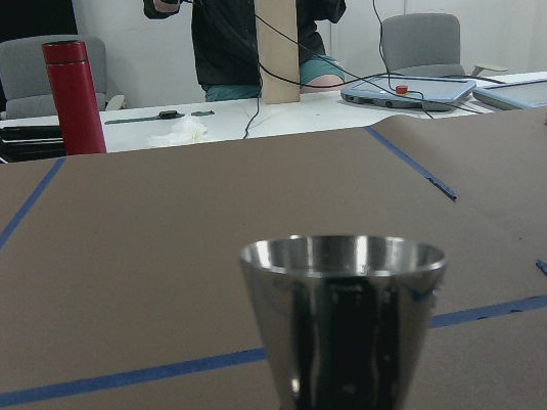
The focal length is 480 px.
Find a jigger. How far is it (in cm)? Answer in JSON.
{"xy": [359, 364], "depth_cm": 17.3}
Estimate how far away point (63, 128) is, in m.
0.780
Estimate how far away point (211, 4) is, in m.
1.435
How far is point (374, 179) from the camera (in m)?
0.498
